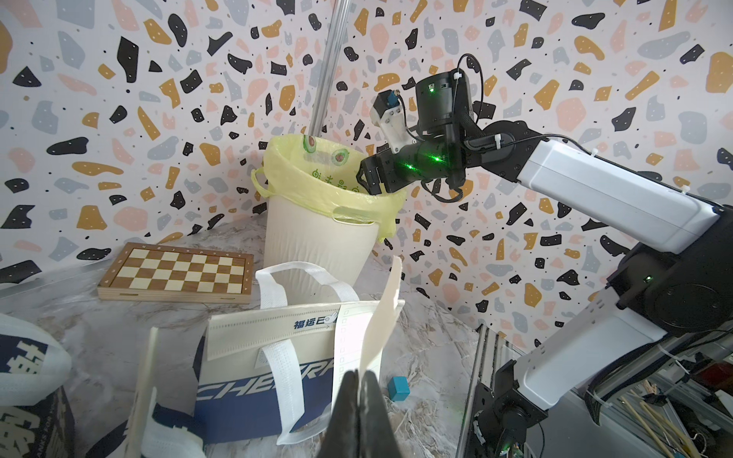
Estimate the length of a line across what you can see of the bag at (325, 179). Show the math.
True span ≈ 25.7 cm
Endpoints: (263, 156), (401, 208)
Apparent span = √((401 − 263)² + (208 − 156)²) = 147 px
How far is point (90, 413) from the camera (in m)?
0.330
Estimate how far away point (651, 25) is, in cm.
46.8
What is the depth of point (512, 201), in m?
0.636
